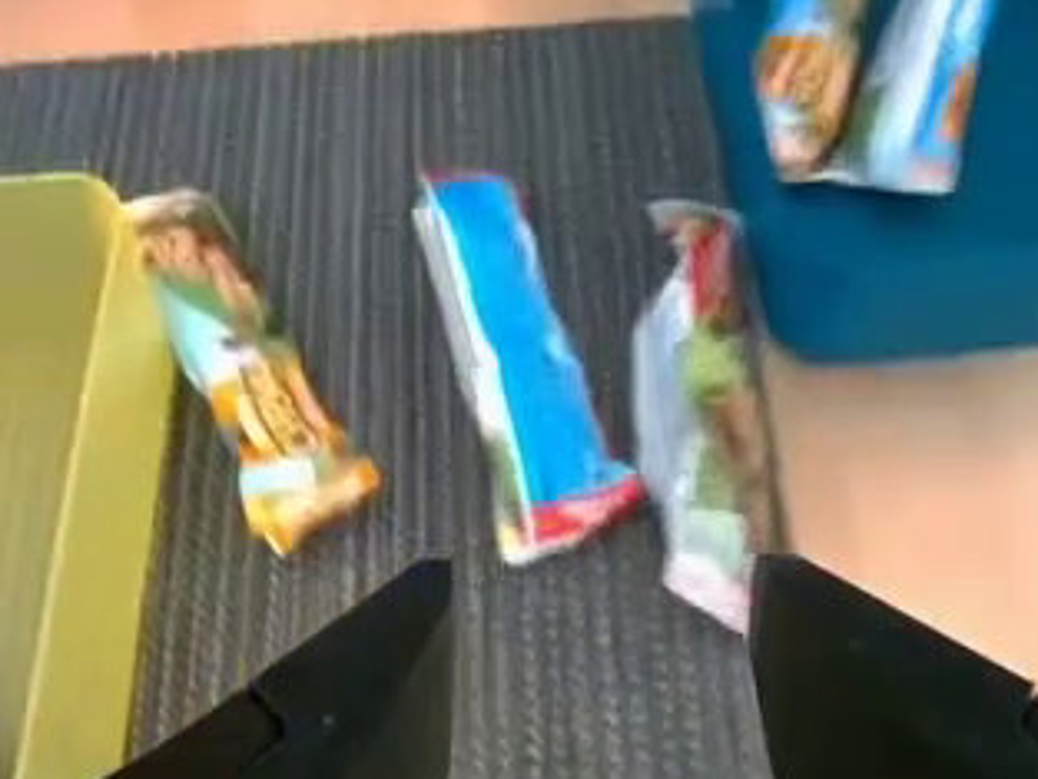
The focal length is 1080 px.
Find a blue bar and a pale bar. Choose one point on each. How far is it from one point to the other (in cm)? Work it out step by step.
Blue bar: pixel (522, 409), depth ≈ 30.5 cm
Pale bar: pixel (704, 409), depth ≈ 30.1 cm
Gap across the image ≈ 5.1 cm
Depth gap = 30.5 − 30.1 = 0.4 cm
Total distance = √(gap across the image² + depth gap²) = √(5.1² + 0.4²) = 5.1 cm
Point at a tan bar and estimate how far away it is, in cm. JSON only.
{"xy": [257, 409], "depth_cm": 30.4}
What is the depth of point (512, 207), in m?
0.341
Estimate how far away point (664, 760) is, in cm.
27.9
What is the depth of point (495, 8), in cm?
41.2
